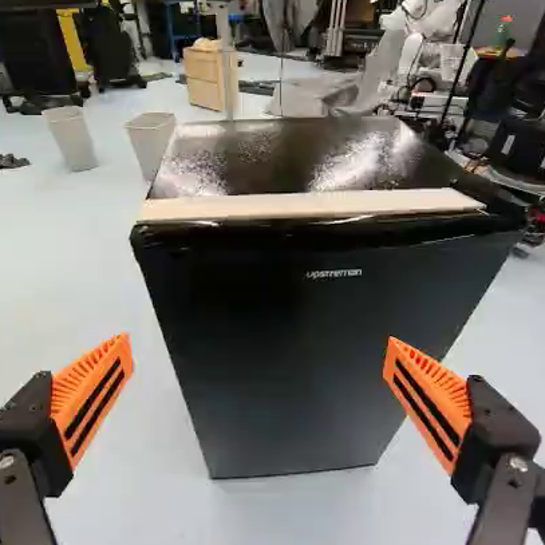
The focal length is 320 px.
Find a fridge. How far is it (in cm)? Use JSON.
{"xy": [289, 161], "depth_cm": 49.9}
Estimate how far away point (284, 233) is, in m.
0.370
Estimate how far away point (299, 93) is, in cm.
392.9
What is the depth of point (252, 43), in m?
6.744
